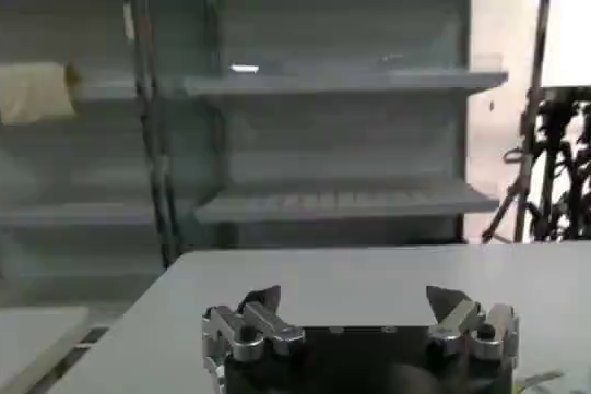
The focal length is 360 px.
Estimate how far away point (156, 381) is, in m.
0.315
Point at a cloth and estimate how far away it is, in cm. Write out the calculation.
Position in the image: (31, 88)
Endpoints: (28, 64), (37, 121)
Size in the image = √((37 − 28)² + (121 − 64)²) = 58 px
Physical size ≈ 14.8 cm
Depth = focal length × physical size / size in the image = 360 × 14.8 / 58 = 91.9 cm
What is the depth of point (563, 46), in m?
1.509
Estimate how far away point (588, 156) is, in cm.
105.5
